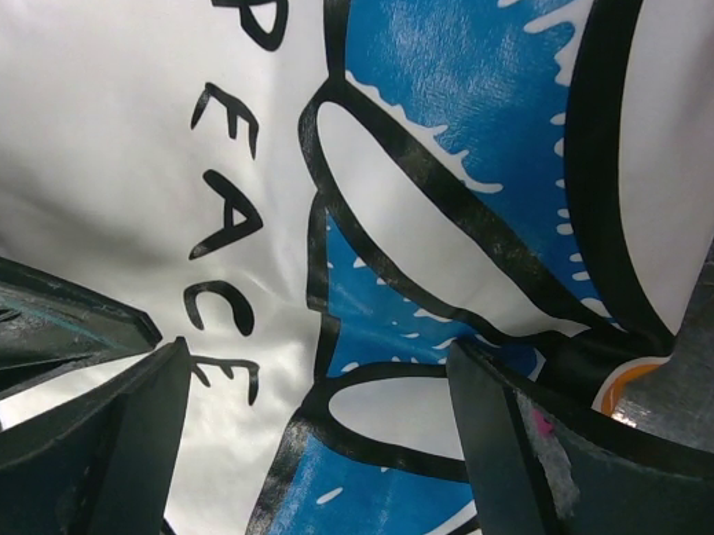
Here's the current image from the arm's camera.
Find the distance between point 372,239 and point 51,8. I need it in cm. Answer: 11.2 centimetres
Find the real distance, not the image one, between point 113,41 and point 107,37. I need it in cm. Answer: 0.2 centimetres
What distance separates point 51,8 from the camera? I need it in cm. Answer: 14.6 centimetres
